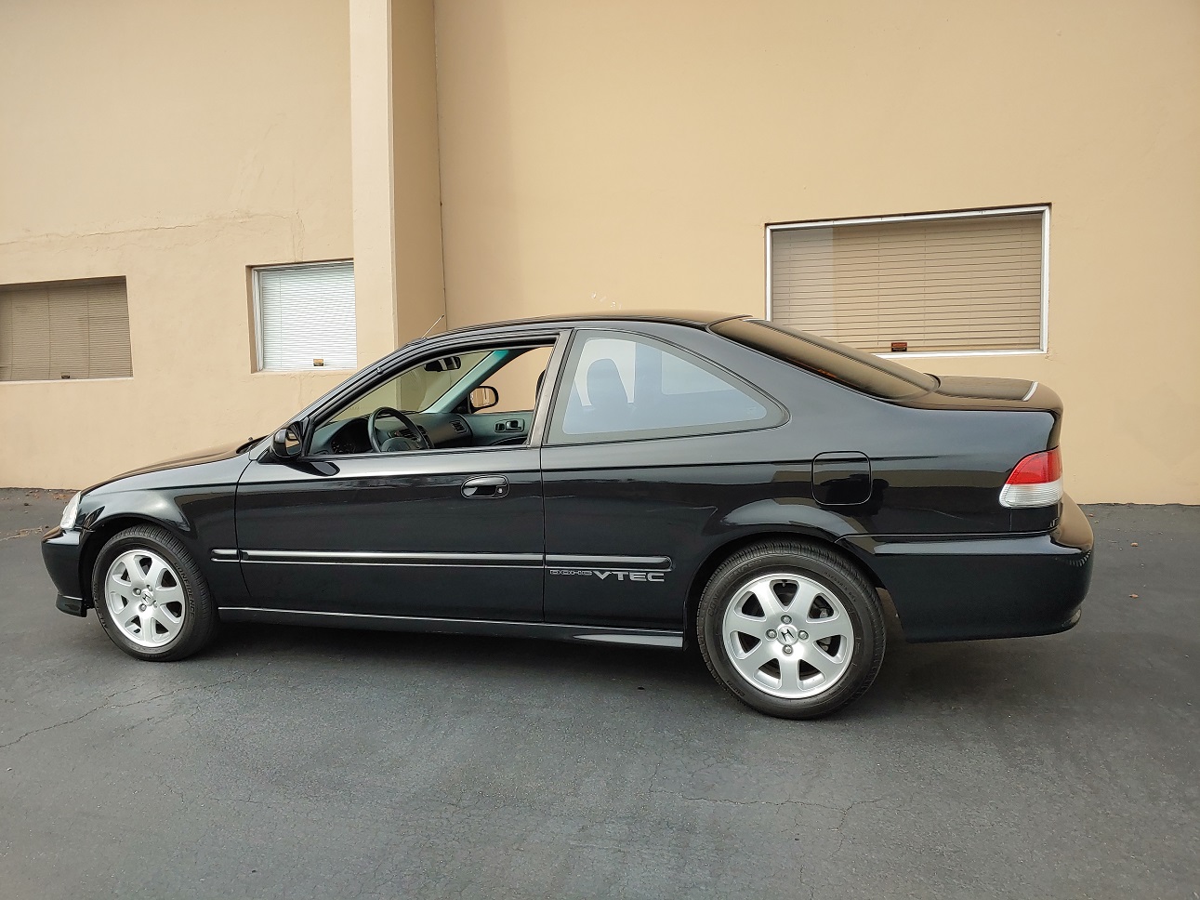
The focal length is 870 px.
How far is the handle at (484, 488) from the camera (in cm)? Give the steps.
Edge pixels: (460, 487), (508, 486)
True span ≈ 16.8 cm
Span in the image = √((508 - 460)² + (487 - 486)²) = 48 px
Distance = focal length × true span / span in the image = 870 × 16.8 / 48 = 304.5 cm
